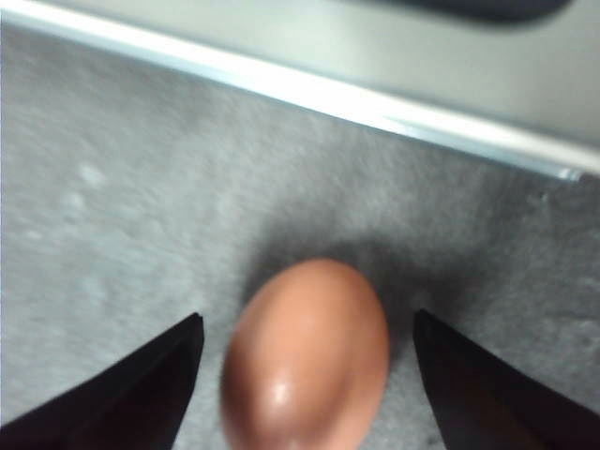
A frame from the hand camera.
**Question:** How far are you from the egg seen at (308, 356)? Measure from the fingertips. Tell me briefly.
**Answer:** 21 mm.

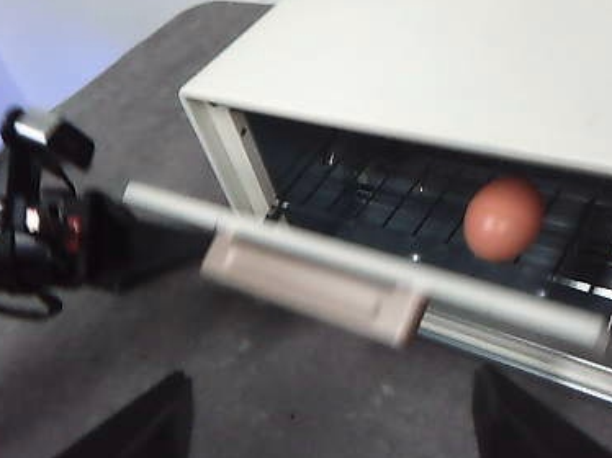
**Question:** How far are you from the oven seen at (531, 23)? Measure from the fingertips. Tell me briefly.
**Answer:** 350 mm.

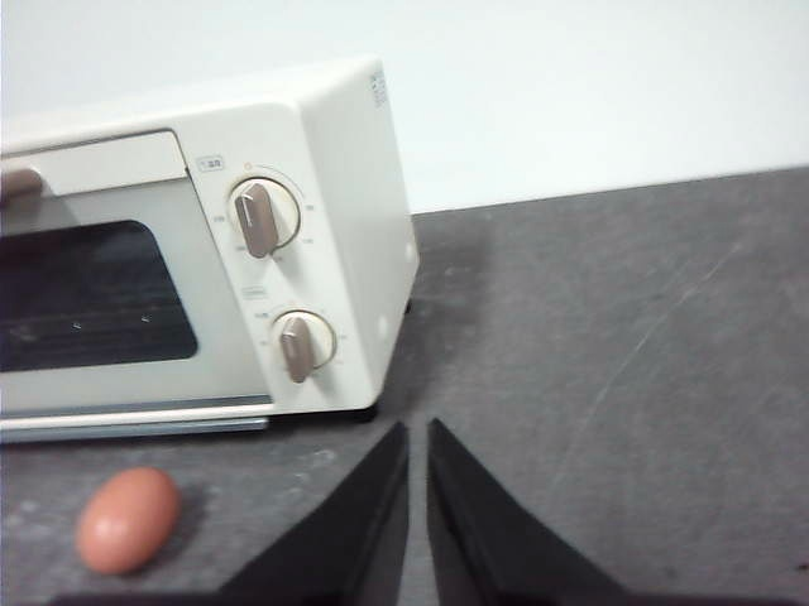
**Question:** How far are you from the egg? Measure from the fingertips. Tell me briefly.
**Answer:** 230 mm.

